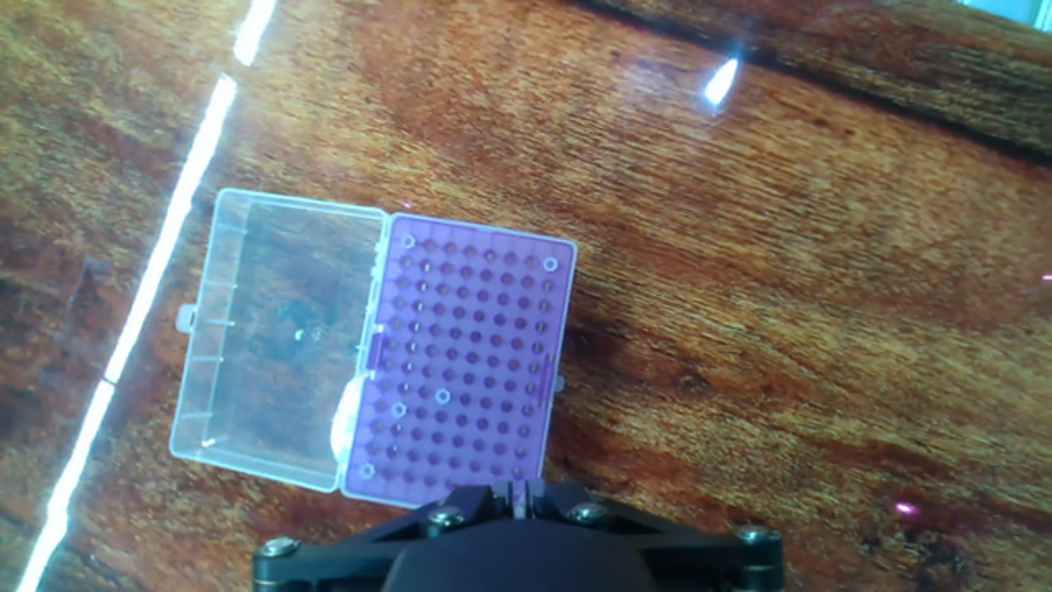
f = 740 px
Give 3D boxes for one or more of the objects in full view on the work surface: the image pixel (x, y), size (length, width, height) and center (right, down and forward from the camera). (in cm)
1. purple pipette tip box: [369, 354], [17.3, 13.1, 4.6], [-7.3, 2.5, 34.1] cm

